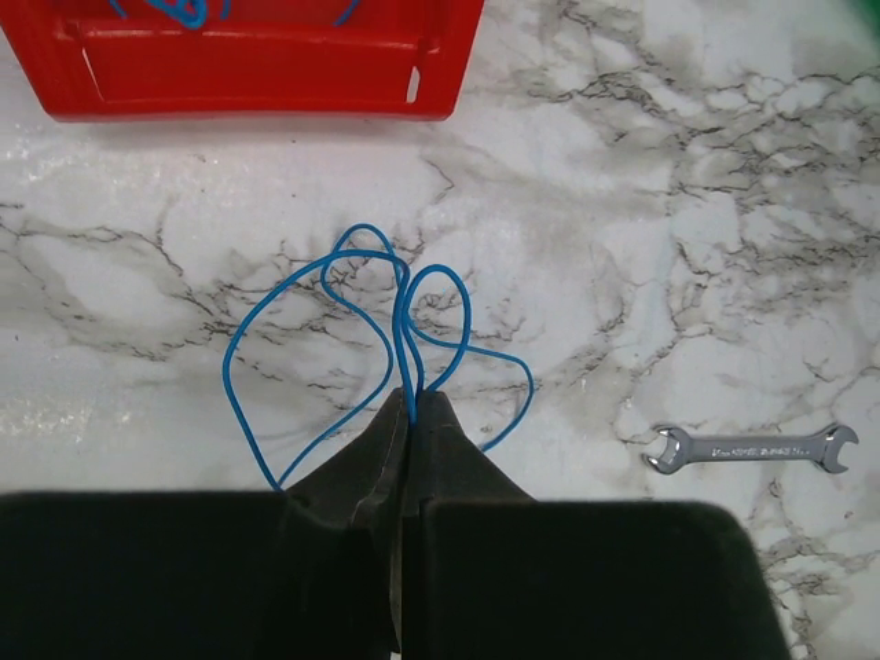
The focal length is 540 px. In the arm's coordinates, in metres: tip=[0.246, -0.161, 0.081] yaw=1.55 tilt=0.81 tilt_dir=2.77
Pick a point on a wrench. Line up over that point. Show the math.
Wrench: at (820, 447)
Spot straight below the gripper: (368, 363)
Gap right in the picture ≈ 0.258 m
Gap up in the picture ≈ -0.065 m
Picture right, in the arm's axes = (cos(yaw), sin(yaw)) = (cos(1.55), sin(1.55)) = (0.021, 1.000)
Picture up, in the arm's axes = (-sin(yaw), cos(yaw)) = (-1.000, 0.021)
Move = gap right · picture right + gap up · picture up = 0.258 · (0.021, 1.000) + (-0.065) · (-1.000, 0.021) = (0.070, 0.257) m
Target = tip + move = (0.246, -0.161) + (0.070, 0.257) = (0.316, 0.096) m
Distance to move = √(0.070² + 0.257²) = 0.266 m
Lined up before the move (within 0.02 m)? 0.266 ≥ 0.02, so no
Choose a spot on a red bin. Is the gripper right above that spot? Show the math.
Red bin: at (277, 55)
Spot straight below the gripper: (368, 363)
Gap right in the picture ≈ -0.033 m
Gap up in the picture ≈ 0.097 m
Picture right, in the arm's axes = (cos(yaw), sin(yaw)) = (cos(1.55), sin(1.55)) = (0.021, 1.000)
Picture up, in the arm's axes = (-sin(yaw), cos(yaw)) = (-1.000, 0.021)
Move = gap right · picture right + gap up · picture up = -0.033 · (0.021, 1.000) + 0.097 · (-1.000, 0.021) = (-0.098, -0.031) m
Target = tip + move = (0.246, -0.161) + (-0.098, -0.031) = (0.148, -0.192) m
Distance to move = √((-0.098)² + (-0.031)²) = 0.103 m
Lined up (within 0.02 m)? 0.103 ≥ 0.02, so no
